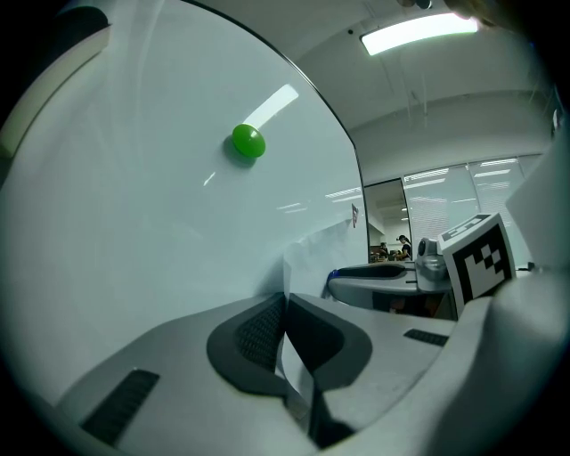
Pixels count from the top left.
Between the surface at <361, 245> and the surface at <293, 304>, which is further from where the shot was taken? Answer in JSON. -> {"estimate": "surface at <361, 245>"}
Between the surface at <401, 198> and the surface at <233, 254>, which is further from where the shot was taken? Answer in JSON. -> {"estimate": "surface at <401, 198>"}
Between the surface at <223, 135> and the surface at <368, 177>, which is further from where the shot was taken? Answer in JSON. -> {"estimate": "surface at <368, 177>"}
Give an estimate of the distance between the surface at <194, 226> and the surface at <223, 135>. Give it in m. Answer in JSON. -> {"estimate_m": 0.070}
